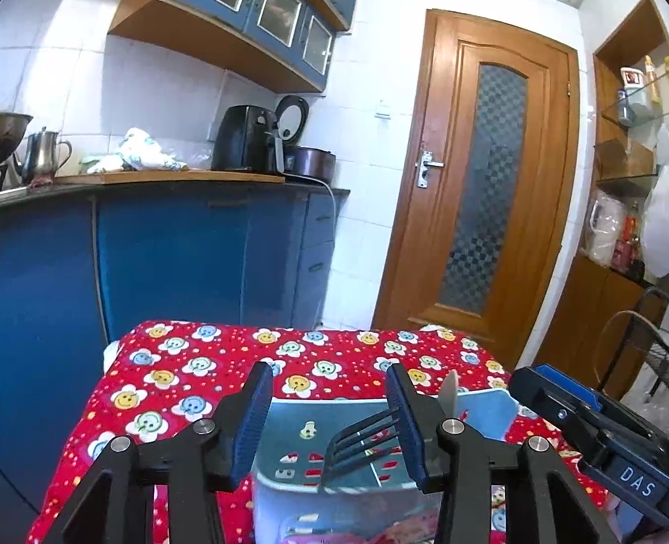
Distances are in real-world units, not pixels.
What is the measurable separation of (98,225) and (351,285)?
51.90 inches

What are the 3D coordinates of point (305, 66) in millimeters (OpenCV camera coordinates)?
(-132, -980, 1155)

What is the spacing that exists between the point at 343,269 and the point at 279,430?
1.446m

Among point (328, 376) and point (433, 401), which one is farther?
point (328, 376)

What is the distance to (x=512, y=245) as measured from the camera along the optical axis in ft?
4.095

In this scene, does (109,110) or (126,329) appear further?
(109,110)

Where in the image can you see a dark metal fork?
(363, 444)

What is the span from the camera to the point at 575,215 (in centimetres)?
108.3

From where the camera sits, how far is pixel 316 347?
40.6cm

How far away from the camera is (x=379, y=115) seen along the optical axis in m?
1.346

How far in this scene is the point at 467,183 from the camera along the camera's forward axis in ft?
4.108

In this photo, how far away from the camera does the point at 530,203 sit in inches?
46.07

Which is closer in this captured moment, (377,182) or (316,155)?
(316,155)

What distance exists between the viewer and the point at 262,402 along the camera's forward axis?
98mm

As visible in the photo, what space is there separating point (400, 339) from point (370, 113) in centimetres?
129.1

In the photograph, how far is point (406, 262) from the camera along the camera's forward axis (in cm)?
142.3

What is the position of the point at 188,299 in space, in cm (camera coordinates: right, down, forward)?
(-36.0, 6.4, 66.6)

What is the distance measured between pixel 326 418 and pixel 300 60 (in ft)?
4.674
